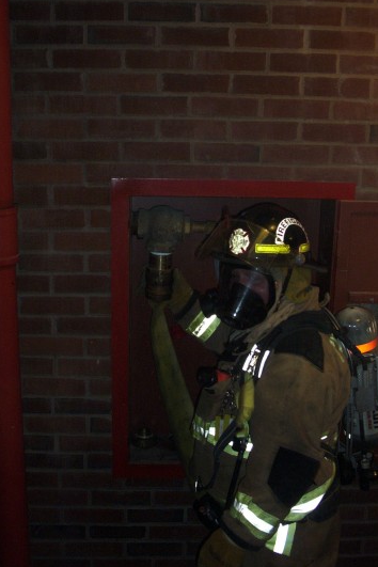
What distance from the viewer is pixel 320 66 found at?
121 inches

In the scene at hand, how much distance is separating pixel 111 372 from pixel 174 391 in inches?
14.3

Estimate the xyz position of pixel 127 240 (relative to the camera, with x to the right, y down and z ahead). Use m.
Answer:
(-0.31, -0.22, 3.18)

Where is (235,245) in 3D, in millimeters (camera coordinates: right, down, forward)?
(212, -175, 2864)

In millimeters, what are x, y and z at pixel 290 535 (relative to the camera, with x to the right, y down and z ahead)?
(458, 1133, 2838)

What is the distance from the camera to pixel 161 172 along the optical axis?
312cm

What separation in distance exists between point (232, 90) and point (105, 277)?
113 cm

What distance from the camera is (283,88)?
309 cm

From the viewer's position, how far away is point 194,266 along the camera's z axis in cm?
365

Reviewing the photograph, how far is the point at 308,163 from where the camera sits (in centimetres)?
317

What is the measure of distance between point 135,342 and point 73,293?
59cm

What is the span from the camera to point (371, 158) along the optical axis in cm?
319

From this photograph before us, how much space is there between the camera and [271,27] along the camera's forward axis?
303 cm

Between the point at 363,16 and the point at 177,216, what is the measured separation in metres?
1.32

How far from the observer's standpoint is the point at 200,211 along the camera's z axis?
11.7 feet

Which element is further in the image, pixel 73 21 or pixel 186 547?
pixel 186 547

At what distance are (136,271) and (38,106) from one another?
1.07 meters

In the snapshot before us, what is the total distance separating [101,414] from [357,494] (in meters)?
1.52

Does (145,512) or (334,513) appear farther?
(145,512)

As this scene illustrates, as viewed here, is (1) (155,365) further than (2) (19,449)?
Yes

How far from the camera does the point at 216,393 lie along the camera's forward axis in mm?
3029
